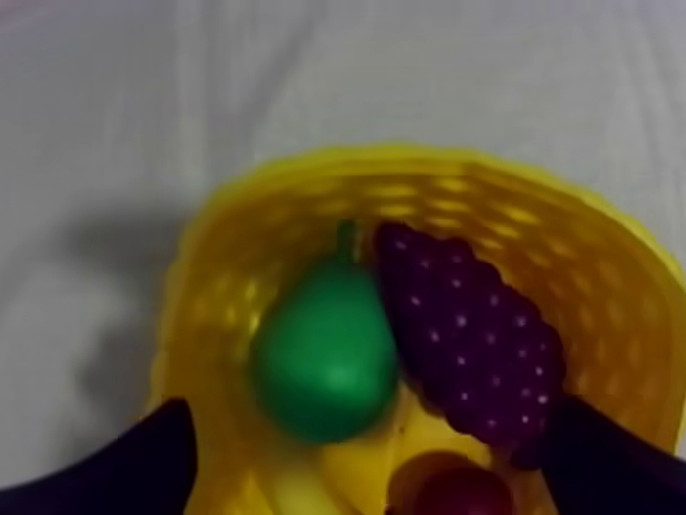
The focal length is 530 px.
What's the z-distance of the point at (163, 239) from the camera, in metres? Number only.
0.292
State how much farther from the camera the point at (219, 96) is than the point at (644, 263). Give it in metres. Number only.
0.126
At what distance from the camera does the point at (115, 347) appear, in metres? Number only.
0.293
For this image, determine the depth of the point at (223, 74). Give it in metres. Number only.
0.295
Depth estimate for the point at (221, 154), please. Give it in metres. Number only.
0.291
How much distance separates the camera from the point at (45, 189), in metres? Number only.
0.307
